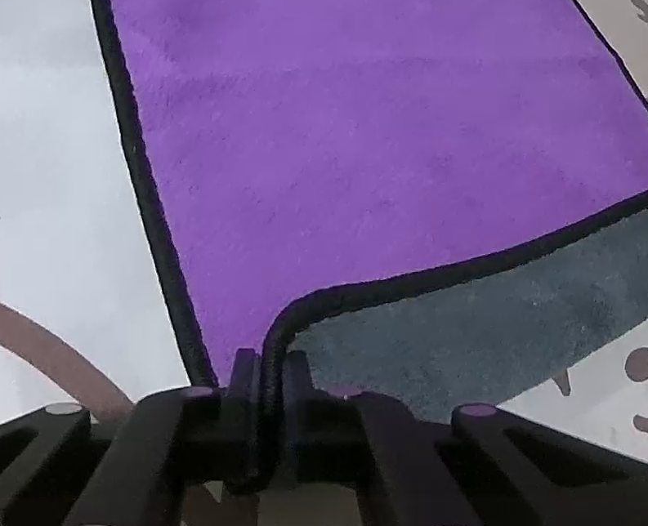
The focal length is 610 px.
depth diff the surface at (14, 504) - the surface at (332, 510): -10.5 centimeters.
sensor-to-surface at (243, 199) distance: 20.0 centimeters.
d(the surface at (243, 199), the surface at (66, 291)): 6.5 centimeters.
